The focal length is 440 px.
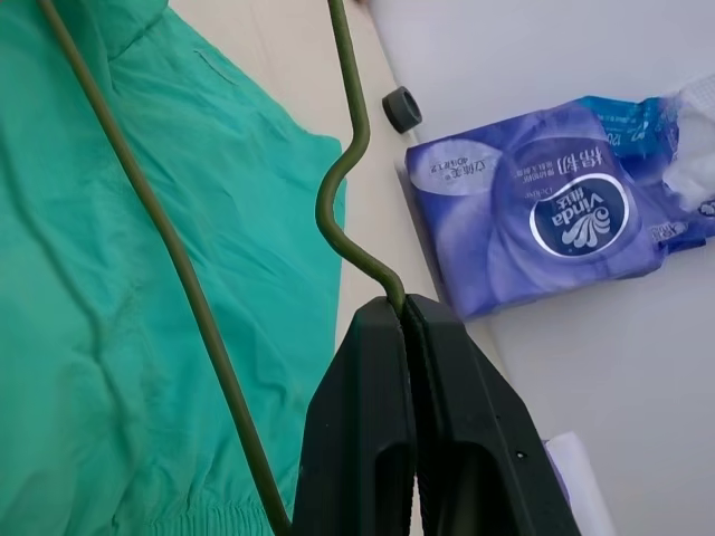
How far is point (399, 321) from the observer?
91mm

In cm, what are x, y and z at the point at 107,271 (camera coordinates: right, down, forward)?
(-10.6, 0.2, 19.1)

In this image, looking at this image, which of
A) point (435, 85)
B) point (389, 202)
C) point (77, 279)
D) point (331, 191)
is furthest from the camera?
point (435, 85)

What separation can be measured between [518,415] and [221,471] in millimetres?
185

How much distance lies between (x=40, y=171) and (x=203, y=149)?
10.7 centimetres

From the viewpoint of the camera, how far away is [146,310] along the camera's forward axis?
203 millimetres

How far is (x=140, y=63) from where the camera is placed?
0.868ft

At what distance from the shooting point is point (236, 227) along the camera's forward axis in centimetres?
28.2

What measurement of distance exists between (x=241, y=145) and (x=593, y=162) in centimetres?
42.5

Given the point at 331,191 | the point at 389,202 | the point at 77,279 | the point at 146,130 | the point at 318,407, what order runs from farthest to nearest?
the point at 389,202
the point at 146,130
the point at 77,279
the point at 331,191
the point at 318,407

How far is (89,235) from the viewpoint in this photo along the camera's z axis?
19.2cm

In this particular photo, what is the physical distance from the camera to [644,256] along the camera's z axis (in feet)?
1.68

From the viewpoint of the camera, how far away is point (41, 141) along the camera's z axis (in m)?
0.19

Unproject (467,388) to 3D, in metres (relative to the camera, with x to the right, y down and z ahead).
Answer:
(0.018, 0.018, 0.067)

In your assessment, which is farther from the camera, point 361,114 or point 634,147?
point 634,147

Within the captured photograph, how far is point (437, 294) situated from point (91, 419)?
44.7 centimetres

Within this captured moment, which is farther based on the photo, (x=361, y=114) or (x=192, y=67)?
(x=192, y=67)

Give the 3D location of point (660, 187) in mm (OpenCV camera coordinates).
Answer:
(383, -100, 537)

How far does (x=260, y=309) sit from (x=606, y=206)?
44.5cm

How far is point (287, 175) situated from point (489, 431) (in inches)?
12.57

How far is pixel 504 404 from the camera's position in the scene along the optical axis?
66 mm

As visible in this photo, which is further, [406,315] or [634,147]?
[634,147]

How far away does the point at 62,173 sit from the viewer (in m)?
0.20
